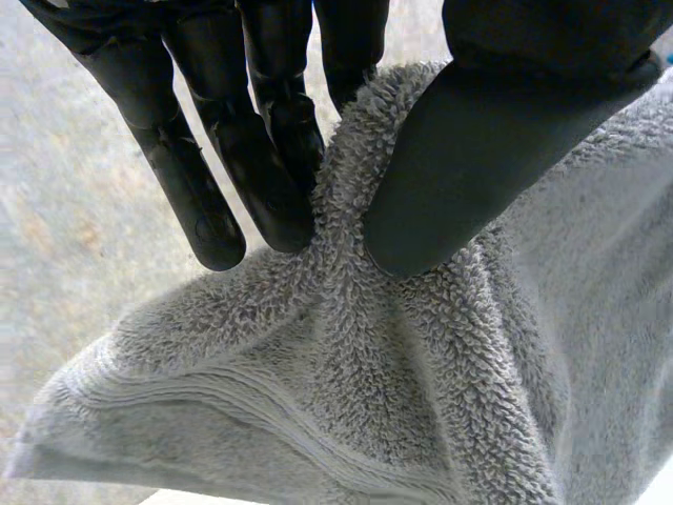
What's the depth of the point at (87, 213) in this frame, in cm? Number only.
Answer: 58.1
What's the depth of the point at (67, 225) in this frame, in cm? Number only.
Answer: 57.2
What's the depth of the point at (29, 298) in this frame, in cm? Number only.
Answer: 56.1
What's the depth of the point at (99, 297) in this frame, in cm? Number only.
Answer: 59.8
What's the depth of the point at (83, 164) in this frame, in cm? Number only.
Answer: 57.3
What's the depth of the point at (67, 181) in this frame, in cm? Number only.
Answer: 56.7
